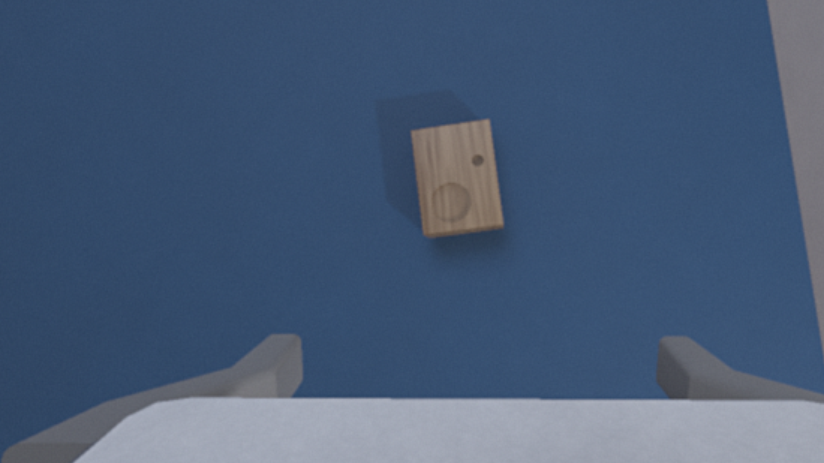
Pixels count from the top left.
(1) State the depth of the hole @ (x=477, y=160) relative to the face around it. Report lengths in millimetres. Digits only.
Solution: 4
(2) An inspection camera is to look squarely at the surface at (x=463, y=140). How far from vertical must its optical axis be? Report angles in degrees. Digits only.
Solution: 0
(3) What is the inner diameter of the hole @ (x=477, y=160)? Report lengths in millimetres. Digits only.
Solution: 7
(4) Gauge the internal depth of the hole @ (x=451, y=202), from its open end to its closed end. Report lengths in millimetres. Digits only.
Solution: 3
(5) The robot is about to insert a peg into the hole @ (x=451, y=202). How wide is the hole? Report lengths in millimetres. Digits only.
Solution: 25
